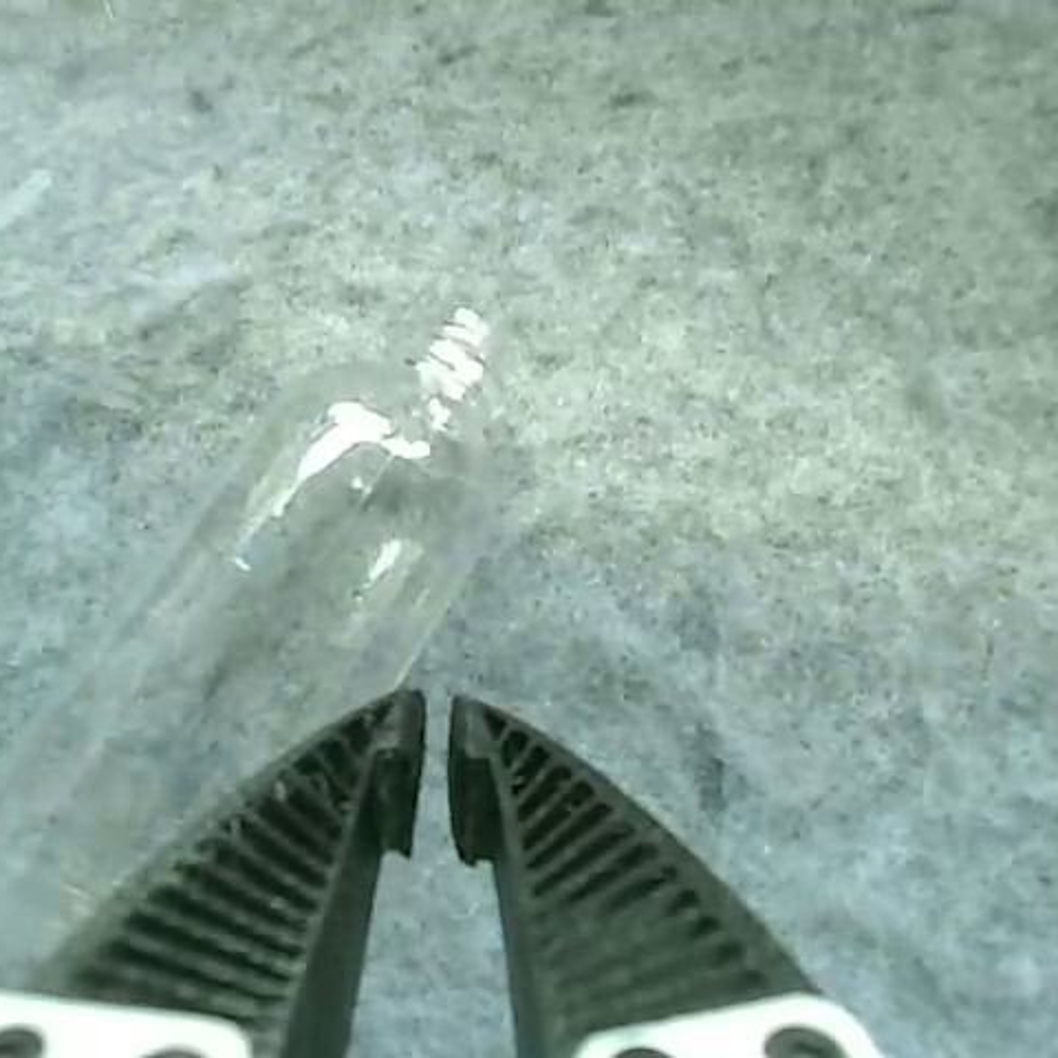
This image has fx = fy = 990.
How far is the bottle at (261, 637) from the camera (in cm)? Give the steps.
Physical span ≈ 13.2 cm
Opposite edges: (19, 950), (488, 346)
Apparent span = sqrt((488 - 19)^2 + (950 - 346)^2) = 765 px
Depth = focal length * physical span / apparent span = 990 * 13.2 / 765 = 17.1 cm
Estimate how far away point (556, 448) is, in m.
0.185
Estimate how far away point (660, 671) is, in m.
0.168
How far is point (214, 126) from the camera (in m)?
0.220
